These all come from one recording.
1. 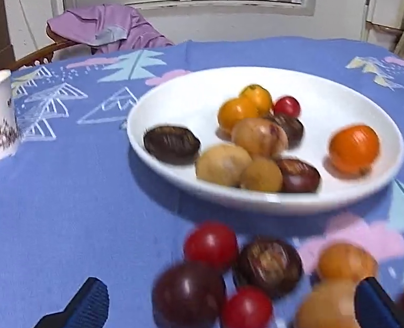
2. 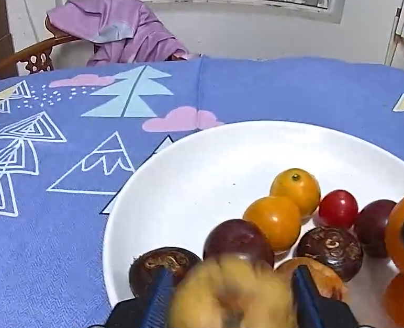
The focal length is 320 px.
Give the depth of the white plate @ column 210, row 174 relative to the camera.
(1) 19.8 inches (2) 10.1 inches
(2) 10.1 inches
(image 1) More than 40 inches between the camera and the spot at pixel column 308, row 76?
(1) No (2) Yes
(1) No
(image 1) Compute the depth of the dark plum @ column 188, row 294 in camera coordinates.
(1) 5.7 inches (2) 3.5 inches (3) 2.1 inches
(1) 5.7 inches
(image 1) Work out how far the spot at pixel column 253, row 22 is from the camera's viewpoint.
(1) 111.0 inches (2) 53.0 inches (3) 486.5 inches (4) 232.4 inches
(2) 53.0 inches
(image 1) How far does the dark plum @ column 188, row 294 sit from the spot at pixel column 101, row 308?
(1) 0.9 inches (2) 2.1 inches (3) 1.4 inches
(2) 2.1 inches
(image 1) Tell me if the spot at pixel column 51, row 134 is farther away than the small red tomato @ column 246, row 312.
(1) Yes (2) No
(1) Yes
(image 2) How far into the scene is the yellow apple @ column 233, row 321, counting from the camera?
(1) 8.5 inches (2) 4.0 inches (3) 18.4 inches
(2) 4.0 inches
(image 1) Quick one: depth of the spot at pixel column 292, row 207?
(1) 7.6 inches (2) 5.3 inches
(1) 7.6 inches
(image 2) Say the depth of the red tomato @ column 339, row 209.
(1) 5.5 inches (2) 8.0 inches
(2) 8.0 inches
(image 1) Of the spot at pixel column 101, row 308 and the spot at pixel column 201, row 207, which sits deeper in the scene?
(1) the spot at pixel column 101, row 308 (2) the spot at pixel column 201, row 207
(2) the spot at pixel column 201, row 207
